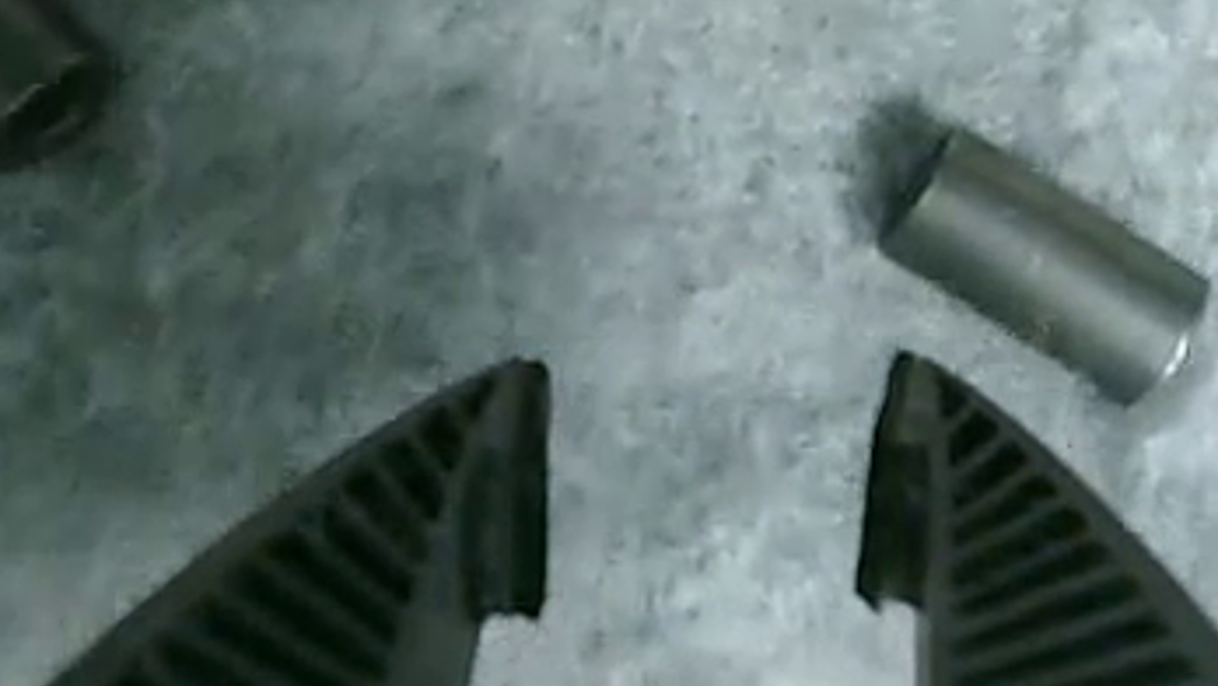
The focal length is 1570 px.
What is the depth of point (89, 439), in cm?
17.5
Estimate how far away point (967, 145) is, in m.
0.18
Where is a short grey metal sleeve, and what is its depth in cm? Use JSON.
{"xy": [1006, 236], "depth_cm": 17.7}
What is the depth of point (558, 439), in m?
0.18
